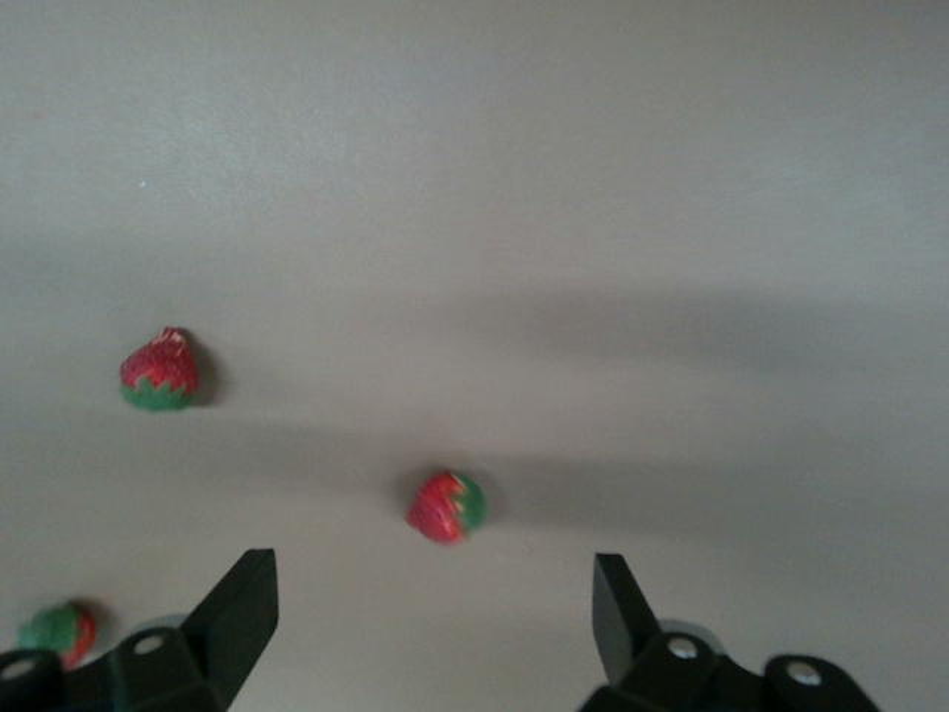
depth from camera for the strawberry ~262 mm
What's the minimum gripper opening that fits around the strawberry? ~33 mm
